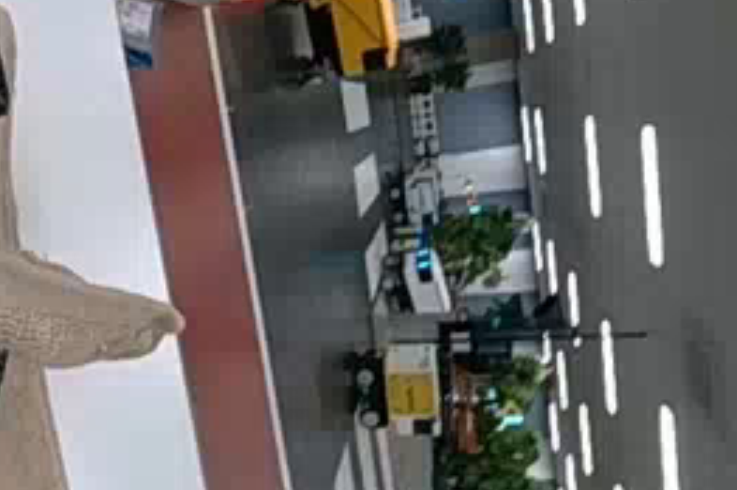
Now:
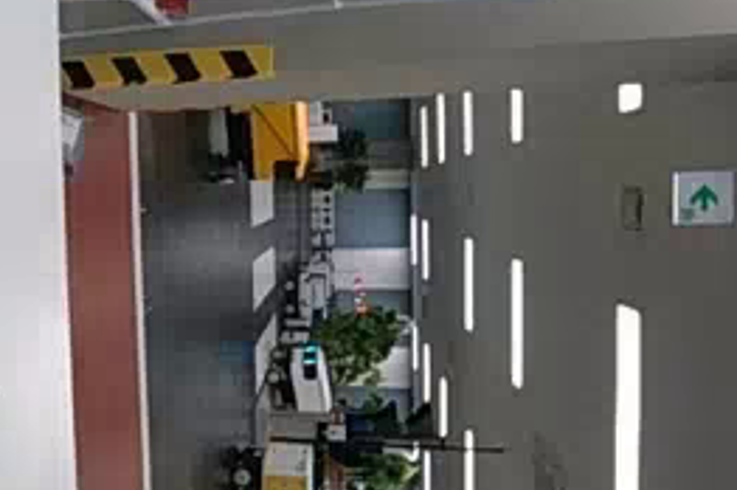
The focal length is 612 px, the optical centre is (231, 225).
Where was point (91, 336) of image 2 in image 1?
[195, 233]
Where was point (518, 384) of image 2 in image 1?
[658, 262]
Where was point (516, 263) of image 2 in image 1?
[647, 130]
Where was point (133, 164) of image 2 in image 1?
[215, 64]
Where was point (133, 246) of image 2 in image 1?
[226, 147]
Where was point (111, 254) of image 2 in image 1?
[204, 154]
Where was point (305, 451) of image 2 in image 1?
[427, 349]
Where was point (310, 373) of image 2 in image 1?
[426, 276]
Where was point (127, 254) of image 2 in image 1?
[221, 155]
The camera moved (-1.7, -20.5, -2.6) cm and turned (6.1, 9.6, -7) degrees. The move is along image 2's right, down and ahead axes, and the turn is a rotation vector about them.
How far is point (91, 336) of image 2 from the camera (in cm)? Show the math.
Match in image 1: (195, 233)
Lens distortion: small
With the camera's turn undone = (195, 233) rotated by (-6.1, -9.6, 7) degrees = (85, 288)
Parallax in y = 288 - 336 = -48 px
Pixels from centre = 288 - 225 = 63 px
Depth = (focal length * move down - pixels from centre * move ahead) / parallax = (612 * (-20.5) - 63 * (-2.6)) / (-48) = (-12546 - (-163.8)) / (-48) = -12382.2 / (-48) = 258.0 cm
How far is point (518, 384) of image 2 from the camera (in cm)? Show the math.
Match in image 1: (658, 262)
Lens distortion: small
With the camera's turn undone = (658, 262) rotated by (-6.1, -9.6, 7) degrees = (515, 364)
Parallax in y = 364 - 384 = -20 px
Pixels from centre = 364 - 225 = 139 px
Depth = (focal length * move down - pixels from centre * move ahead) / parallax = (612 * (-20.5) - 139 * (-2.6)) / (-20) = (-12546 - (-361.4)) / (-20) = -12184.6 / (-20) = 609.2 cm
